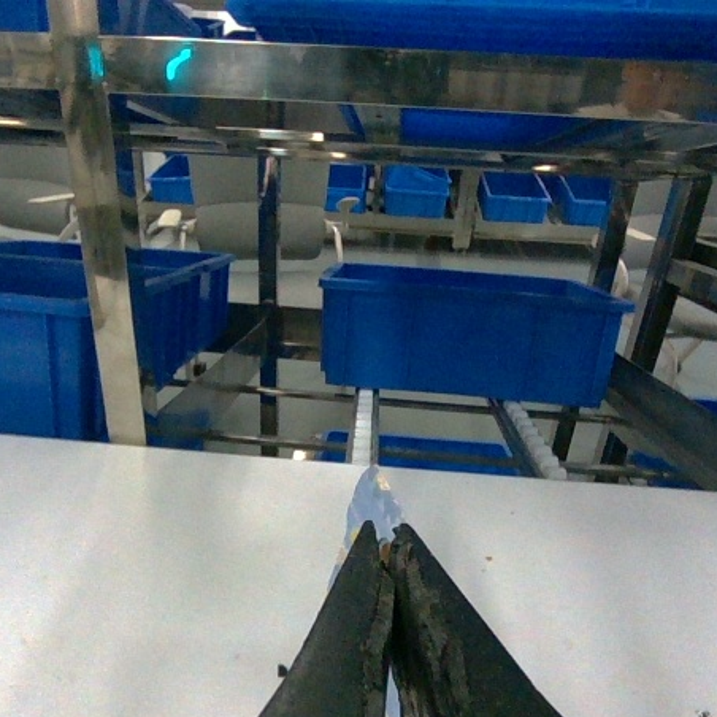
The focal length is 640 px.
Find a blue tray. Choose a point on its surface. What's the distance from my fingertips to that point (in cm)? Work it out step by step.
Where the fingertips would meet: at (384, 537), depth: about 10.1 cm
Blue tray: at (405, 329), depth: about 96.8 cm
Ahead = object depth - fingertip depth = 96.8 - 10.1 = 86.7 cm
Right of the fingertips: about 10.9 cm
Down from the fingertips: about -12.1 cm
Distance = sqrt(ahead^2 + right^2 + down^2) = sqrt(86.7^2 + 10.9^2 + (-12.1)^2) = 88.2 cm
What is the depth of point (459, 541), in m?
0.518
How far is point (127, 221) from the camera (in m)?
0.534
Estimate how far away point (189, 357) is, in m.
1.036
